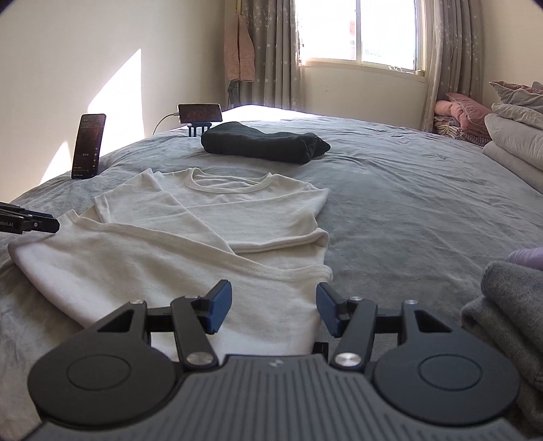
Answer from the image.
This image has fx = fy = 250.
In this picture, how far from the camera is the spot at (436, 212)? (Unit: inches) Digits only.
Answer: 13.3
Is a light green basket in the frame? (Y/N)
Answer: N
Give me the depth of the shirt at (190, 251). (Unit: inches) Digits only.
Answer: 8.9
